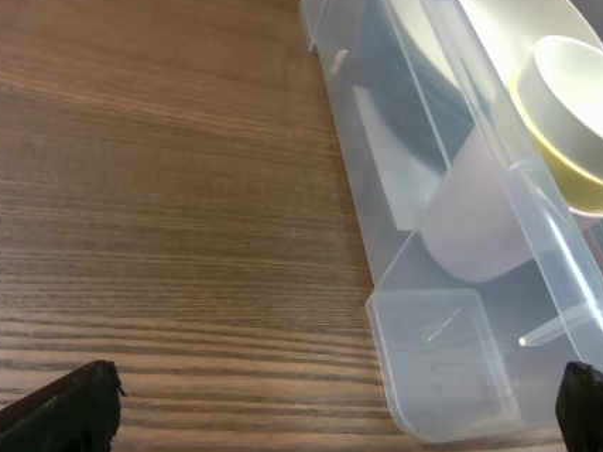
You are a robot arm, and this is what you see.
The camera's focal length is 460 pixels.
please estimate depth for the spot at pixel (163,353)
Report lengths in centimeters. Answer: About 19.8 cm
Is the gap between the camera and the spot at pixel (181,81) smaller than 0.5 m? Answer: Yep
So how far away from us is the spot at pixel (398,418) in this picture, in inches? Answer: About 8.1 in
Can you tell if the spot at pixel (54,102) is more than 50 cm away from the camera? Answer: Nope
